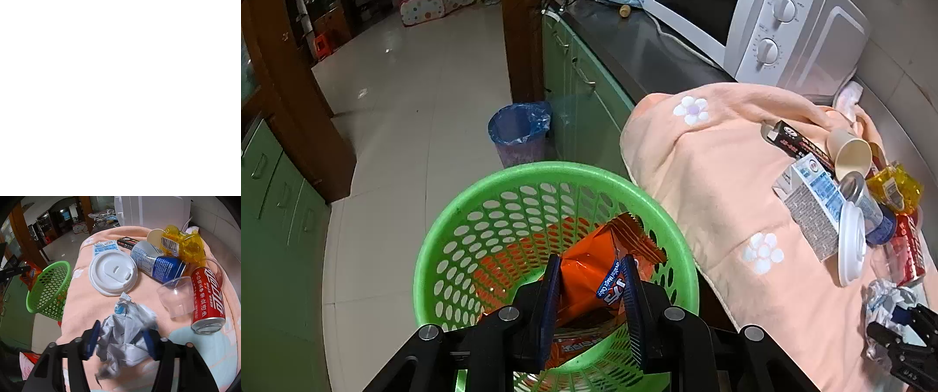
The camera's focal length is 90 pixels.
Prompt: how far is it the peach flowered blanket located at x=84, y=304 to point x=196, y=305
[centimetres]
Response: 19.3

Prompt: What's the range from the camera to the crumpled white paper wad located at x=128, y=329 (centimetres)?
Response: 9.8

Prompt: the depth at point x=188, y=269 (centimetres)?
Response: 13.2

